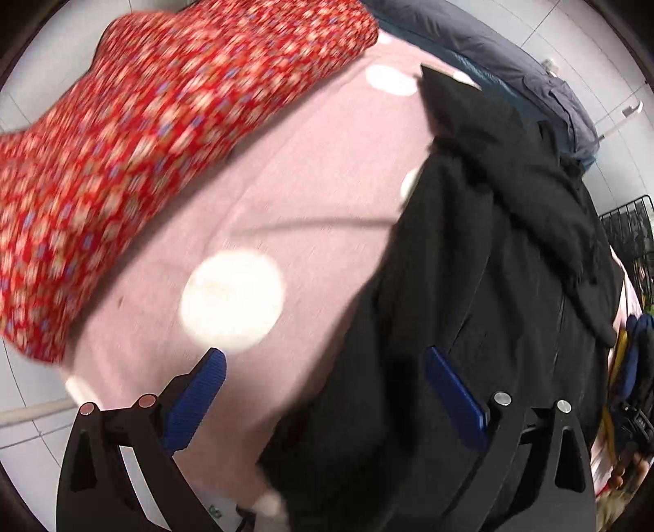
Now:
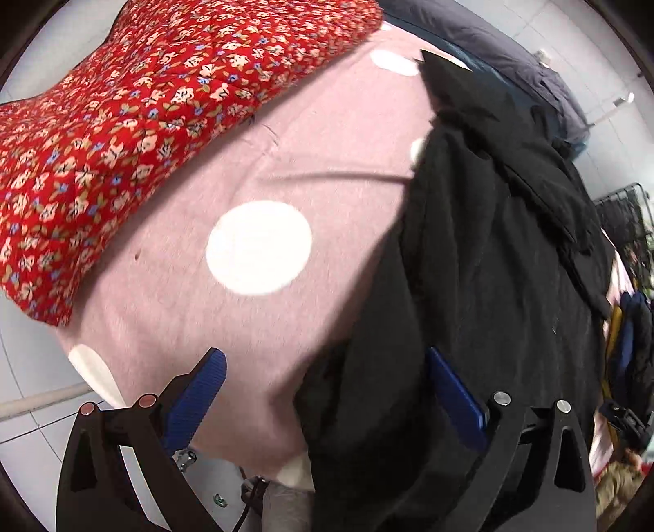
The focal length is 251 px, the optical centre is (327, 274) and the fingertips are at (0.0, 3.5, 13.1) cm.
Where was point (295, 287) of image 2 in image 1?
[265, 344]
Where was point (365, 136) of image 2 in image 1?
[351, 172]
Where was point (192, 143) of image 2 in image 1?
[160, 194]
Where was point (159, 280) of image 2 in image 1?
[139, 329]
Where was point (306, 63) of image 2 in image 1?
[285, 91]
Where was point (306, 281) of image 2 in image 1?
[277, 338]
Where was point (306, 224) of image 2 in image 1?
[280, 277]
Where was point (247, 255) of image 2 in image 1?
[220, 310]
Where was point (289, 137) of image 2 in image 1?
[267, 176]
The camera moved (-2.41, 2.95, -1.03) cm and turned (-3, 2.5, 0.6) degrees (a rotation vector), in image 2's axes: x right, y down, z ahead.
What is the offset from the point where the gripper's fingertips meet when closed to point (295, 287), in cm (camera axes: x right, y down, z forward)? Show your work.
Same point in image 1: (265, 344)
Lens distortion: too large to triangulate
Estimated depth ≈ 16.4 cm
Right of the camera = (x − centre x) × depth / focal length = (295 − 327) × 16.4 / 251 = -2.1 cm
Down from the camera = (y − centre y) × depth / focal length = (287 − 274) × 16.4 / 251 = 0.8 cm
Offset = (right, down, depth) − fingertips = (-2.1, 0.8, 16.4) − (0.0, 3.5, 13.1) = (-2.1, -2.7, 3.3) cm
Between the fingers? no
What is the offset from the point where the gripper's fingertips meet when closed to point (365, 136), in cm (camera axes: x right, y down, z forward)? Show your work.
Same point in image 1: (351, 172)
Lens distortion: too large to triangulate
Estimated depth ≈ 20.1 cm
Right of the camera ≈ 3.4 cm
Down from the camera ≈ -12.4 cm
Offset = (right, down, depth) − fingertips = (3.4, -12.4, 20.1) − (0.0, 3.5, 13.1) = (3.4, -15.9, 7.0) cm
Between the fingers? no
